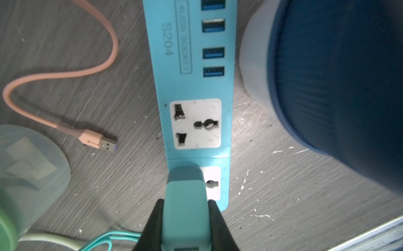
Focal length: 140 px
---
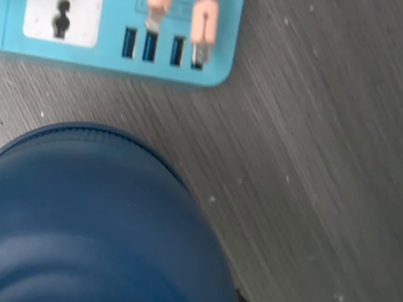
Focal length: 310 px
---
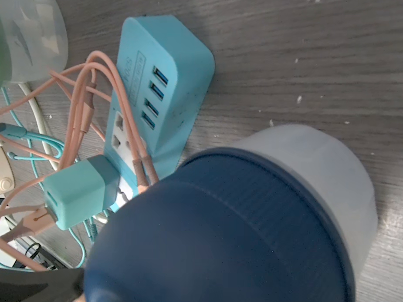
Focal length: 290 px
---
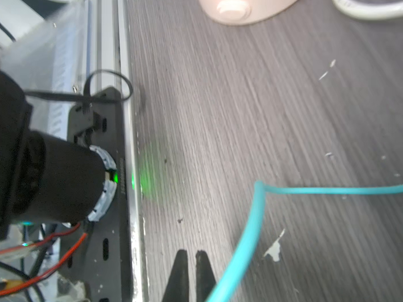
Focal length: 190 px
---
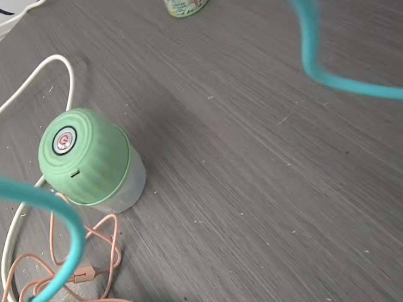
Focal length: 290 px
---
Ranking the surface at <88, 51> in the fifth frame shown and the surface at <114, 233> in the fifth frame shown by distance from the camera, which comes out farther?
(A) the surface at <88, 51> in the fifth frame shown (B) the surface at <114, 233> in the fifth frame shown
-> (A) the surface at <88, 51> in the fifth frame shown
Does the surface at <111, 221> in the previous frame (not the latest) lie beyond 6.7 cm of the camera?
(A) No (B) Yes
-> (B) Yes
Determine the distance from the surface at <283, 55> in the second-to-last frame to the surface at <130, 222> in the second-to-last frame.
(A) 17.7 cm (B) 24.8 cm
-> (A) 17.7 cm
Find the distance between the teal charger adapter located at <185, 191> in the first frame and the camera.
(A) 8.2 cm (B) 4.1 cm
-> (A) 8.2 cm
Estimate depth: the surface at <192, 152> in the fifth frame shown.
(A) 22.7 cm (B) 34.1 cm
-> (B) 34.1 cm
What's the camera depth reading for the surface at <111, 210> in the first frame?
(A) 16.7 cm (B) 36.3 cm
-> (A) 16.7 cm
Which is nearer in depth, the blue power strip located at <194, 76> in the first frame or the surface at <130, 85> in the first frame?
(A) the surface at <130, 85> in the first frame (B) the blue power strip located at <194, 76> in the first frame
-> (B) the blue power strip located at <194, 76> in the first frame
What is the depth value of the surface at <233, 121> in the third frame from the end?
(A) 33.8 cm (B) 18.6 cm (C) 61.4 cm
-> (B) 18.6 cm
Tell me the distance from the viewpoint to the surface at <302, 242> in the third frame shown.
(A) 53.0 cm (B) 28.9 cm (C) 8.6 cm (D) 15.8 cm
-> (C) 8.6 cm
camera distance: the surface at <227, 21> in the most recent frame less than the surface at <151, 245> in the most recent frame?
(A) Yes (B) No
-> (B) No
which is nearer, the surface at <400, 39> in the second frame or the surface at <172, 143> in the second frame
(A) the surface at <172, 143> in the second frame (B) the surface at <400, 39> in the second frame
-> (A) the surface at <172, 143> in the second frame
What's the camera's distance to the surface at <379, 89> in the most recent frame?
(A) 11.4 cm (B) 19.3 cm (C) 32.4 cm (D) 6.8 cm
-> (C) 32.4 cm
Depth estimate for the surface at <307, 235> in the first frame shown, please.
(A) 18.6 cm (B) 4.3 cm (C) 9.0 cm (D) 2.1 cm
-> (A) 18.6 cm
